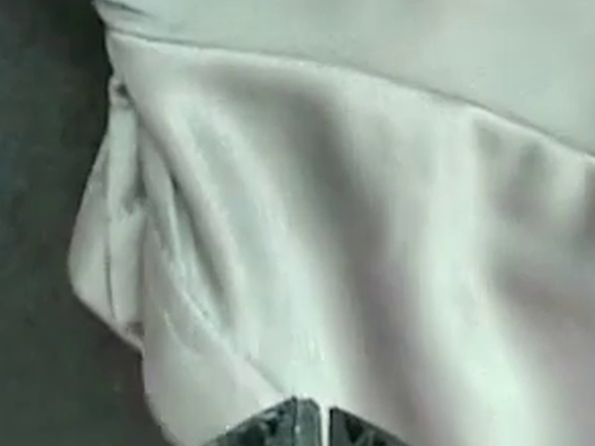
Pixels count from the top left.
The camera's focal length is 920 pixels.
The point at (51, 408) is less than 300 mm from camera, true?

yes

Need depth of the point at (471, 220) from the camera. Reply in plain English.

From where the picture was taken, the point at (471, 220) is about 145 mm away.

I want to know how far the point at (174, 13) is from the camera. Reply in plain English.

The depth of the point at (174, 13) is 139 mm.

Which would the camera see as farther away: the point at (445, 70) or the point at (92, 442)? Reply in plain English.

Comparing the point at (445, 70) with the point at (92, 442), the object at greater depth is the point at (92, 442).

